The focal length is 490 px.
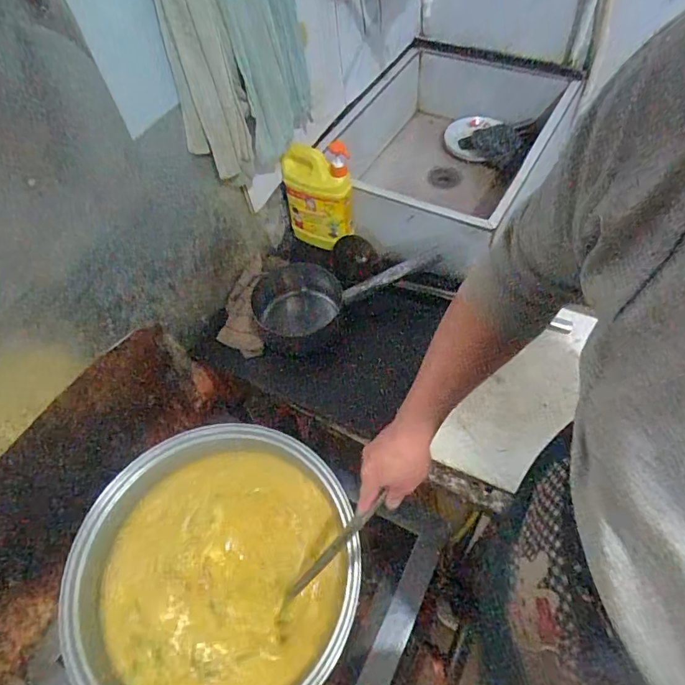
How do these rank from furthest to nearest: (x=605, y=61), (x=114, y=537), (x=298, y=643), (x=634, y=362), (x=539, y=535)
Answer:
(x=605, y=61) > (x=114, y=537) > (x=298, y=643) > (x=539, y=535) > (x=634, y=362)

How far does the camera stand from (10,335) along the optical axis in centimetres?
65.7

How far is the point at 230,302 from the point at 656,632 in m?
0.935

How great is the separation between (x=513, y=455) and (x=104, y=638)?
2.372 ft

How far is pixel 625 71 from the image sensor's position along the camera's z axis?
116.2cm

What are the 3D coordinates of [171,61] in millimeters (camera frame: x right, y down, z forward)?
(-257, -423, 735)

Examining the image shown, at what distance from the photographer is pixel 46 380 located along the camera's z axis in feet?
2.403

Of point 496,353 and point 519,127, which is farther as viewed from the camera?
point 519,127

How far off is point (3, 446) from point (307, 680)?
53.6 centimetres

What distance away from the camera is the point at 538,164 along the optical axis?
1.108 metres

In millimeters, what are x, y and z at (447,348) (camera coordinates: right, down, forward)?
(120, 7, 564)

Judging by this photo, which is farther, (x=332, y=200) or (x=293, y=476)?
(x=332, y=200)

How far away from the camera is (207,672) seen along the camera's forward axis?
2.402 feet

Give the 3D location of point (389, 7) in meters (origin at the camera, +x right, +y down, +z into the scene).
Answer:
(0.118, -0.840, 1.225)

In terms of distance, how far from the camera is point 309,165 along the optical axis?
1059 mm

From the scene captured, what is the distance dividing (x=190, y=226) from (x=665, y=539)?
83.7 cm

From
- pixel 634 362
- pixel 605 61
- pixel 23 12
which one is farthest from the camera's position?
pixel 605 61

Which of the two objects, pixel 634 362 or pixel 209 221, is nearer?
pixel 634 362

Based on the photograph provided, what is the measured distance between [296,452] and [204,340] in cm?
33.4

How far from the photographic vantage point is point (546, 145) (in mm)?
1170

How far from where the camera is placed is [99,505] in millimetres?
853

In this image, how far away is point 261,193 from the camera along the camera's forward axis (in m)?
1.017

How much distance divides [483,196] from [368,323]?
1.914ft
